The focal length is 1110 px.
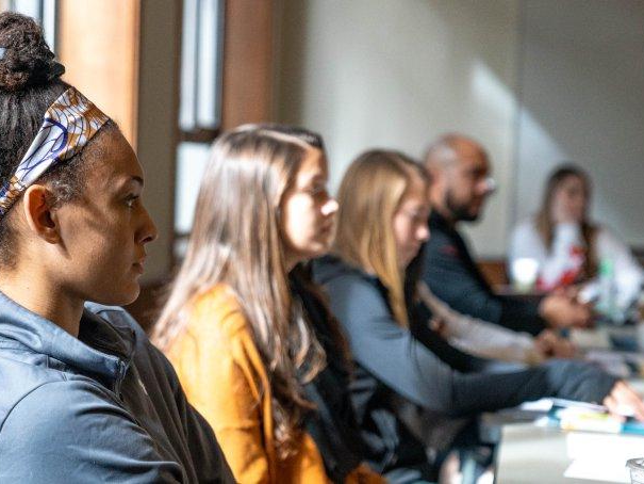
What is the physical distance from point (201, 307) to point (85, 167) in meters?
0.80

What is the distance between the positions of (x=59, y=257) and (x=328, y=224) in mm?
1018

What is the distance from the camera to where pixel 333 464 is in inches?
80.4

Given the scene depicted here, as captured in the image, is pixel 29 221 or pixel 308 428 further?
pixel 308 428

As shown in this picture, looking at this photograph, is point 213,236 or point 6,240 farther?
point 213,236

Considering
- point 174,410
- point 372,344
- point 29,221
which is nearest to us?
point 29,221

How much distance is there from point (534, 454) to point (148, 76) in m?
2.09

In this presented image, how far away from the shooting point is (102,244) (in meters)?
1.14

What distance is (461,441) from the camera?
2.75 metres

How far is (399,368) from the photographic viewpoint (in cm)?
239

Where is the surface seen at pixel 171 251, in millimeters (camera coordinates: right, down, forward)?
(-533, 32, 3936)

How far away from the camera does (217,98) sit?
18.2 ft

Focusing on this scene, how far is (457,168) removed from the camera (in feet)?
14.2

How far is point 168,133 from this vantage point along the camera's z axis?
3817mm

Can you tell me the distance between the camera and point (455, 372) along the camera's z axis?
7.88ft

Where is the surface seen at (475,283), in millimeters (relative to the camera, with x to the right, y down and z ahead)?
(537, 143, 3887)

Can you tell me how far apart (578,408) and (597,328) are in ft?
5.77

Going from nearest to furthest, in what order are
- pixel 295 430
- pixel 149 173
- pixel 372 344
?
pixel 295 430 → pixel 372 344 → pixel 149 173

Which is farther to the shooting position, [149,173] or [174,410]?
[149,173]

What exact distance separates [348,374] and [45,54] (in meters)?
1.24

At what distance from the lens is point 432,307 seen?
146 inches

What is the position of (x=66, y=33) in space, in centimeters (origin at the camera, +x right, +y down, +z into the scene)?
(-79, -64, 342)

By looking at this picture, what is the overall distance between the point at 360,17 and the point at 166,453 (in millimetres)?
5493
